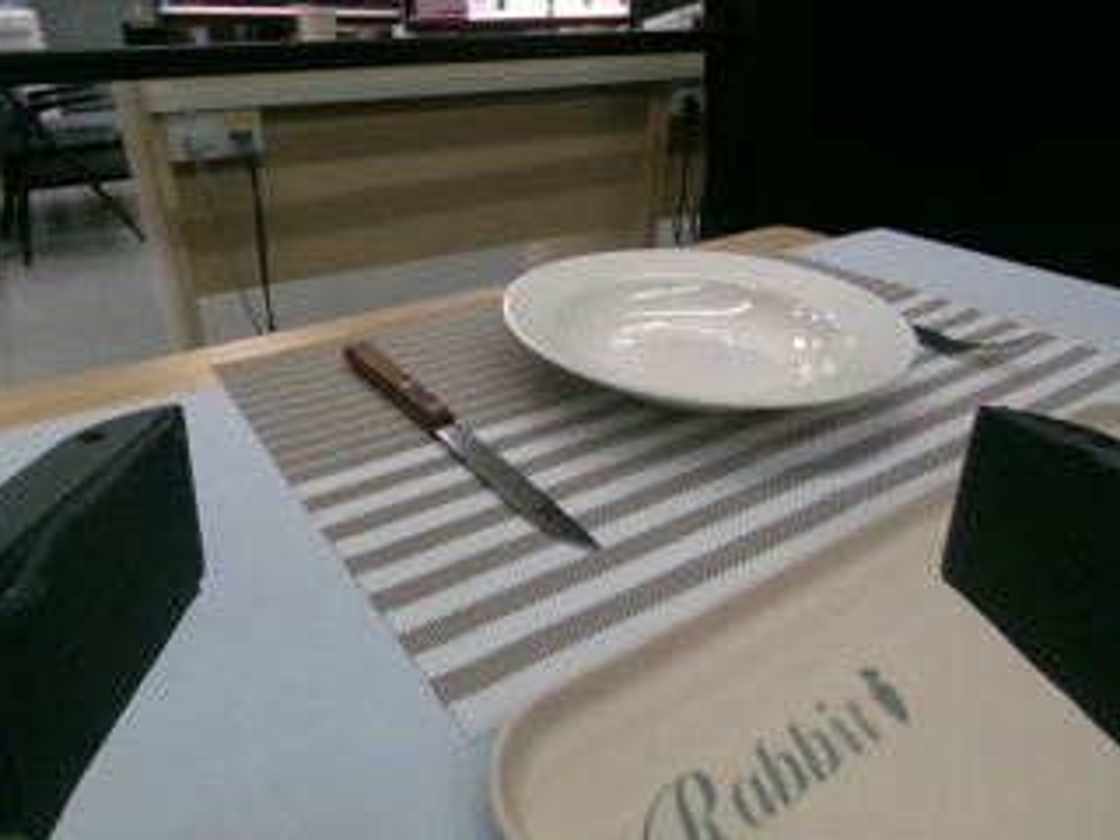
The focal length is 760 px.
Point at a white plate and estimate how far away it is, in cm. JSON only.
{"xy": [708, 330], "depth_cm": 46.0}
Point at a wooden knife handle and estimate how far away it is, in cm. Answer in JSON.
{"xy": [369, 358], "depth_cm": 41.9}
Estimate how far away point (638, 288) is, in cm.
47.7
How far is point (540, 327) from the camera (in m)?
0.40
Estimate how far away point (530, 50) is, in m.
1.31
